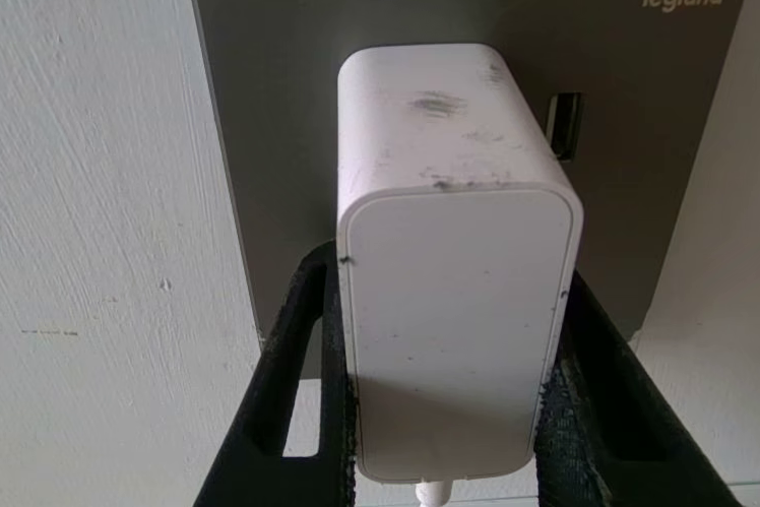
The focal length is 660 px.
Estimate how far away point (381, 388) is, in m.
0.100
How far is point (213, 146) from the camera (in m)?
0.134
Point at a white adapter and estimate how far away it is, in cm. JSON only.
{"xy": [456, 197], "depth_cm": 8.1}
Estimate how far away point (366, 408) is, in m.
0.103
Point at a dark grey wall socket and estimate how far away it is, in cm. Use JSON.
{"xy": [606, 21], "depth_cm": 11.0}
